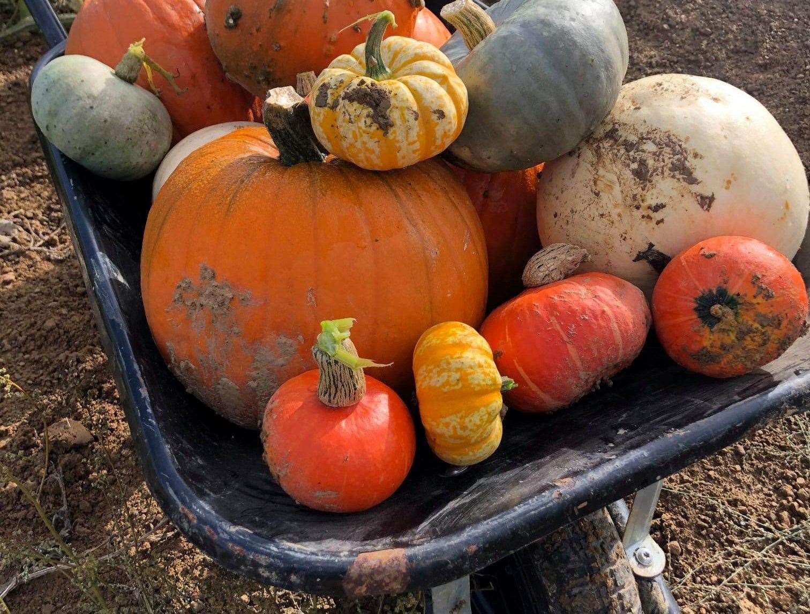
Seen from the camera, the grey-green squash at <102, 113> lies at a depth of 0.95 metres.
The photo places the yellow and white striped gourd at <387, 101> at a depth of 0.78 metres.
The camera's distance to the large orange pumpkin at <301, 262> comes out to 0.82 metres.
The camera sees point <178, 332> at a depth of 0.85 metres.
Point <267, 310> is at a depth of 0.82 metres.
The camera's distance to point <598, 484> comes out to 0.73 metres.
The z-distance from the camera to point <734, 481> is 1.16 metres.
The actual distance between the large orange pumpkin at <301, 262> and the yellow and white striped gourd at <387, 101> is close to 0.16 metres.
